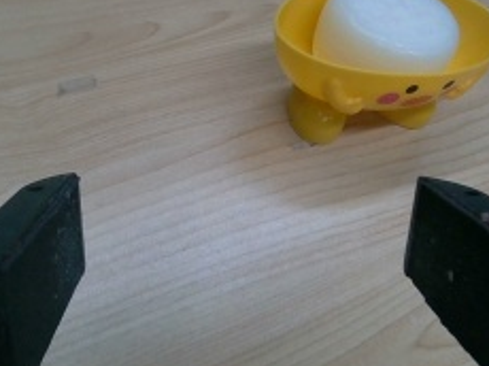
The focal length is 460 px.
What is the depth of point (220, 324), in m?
0.184
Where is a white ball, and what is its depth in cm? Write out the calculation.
Pixel: (385, 30)
Endpoints: (321, 15), (458, 34)
Span in pixels = √((458 − 321)² + (34 − 15)²) = 138 px
Actual span ≈ 6.4 cm
Distance = focal length × actual span ÷ span in pixels = 460 × 6.4 ÷ 138 = 21.3 cm
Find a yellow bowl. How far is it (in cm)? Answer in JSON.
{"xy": [339, 90], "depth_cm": 20.9}
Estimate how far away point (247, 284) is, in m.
0.196
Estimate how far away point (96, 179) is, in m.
0.215
